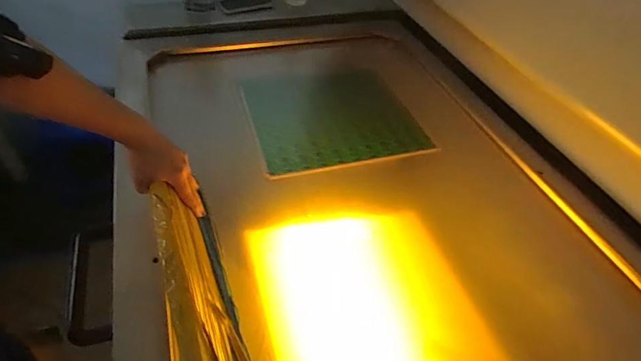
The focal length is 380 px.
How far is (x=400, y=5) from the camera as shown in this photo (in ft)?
4.324

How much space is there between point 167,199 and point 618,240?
0.856 meters

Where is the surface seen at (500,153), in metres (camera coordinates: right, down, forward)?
(0.418, -0.064, 0.903)

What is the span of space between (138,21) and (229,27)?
406 mm

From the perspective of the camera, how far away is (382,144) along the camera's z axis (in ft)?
2.801

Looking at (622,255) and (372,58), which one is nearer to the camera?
(622,255)

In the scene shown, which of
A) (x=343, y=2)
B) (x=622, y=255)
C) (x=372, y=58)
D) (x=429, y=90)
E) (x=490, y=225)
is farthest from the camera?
(x=343, y=2)

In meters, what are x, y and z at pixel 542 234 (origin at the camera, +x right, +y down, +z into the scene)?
(0.478, 0.114, 0.851)

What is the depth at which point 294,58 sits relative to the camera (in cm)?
112.1

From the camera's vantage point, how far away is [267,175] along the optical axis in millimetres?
756

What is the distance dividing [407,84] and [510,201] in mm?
408

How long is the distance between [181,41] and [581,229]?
1071 millimetres

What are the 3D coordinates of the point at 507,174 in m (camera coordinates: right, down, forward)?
(0.430, -0.017, 0.899)

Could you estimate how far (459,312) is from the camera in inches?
34.95

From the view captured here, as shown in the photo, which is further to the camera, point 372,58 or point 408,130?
point 372,58

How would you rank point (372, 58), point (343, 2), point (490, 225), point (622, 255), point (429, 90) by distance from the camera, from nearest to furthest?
point (622, 255) < point (490, 225) < point (429, 90) < point (372, 58) < point (343, 2)

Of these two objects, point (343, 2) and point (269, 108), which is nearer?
point (269, 108)

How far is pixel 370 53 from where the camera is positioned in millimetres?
1160

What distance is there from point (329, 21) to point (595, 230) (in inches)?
34.62

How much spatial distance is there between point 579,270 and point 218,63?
3.221 feet

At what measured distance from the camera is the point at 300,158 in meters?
0.802

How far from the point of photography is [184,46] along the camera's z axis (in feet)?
3.338

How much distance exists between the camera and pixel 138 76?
938 mm
